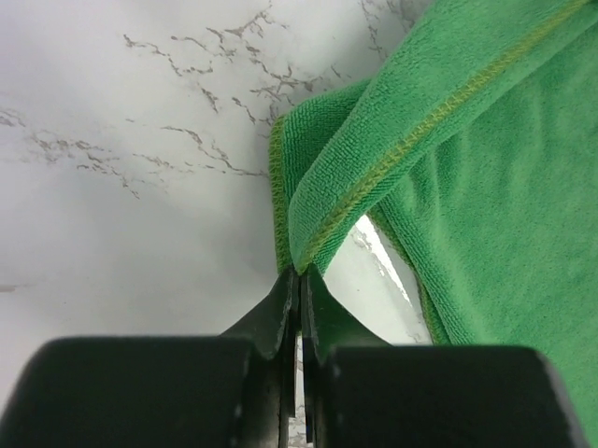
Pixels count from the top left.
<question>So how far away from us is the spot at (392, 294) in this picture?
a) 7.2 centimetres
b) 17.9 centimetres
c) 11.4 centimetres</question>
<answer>b</answer>
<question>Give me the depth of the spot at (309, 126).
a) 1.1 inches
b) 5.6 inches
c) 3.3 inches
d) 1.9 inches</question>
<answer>b</answer>
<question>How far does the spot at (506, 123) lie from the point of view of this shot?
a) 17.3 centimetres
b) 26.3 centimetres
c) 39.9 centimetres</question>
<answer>a</answer>
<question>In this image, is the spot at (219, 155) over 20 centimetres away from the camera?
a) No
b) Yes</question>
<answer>a</answer>
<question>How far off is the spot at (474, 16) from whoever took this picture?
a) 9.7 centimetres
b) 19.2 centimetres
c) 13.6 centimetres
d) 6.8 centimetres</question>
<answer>c</answer>
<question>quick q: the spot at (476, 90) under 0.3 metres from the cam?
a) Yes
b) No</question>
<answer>a</answer>
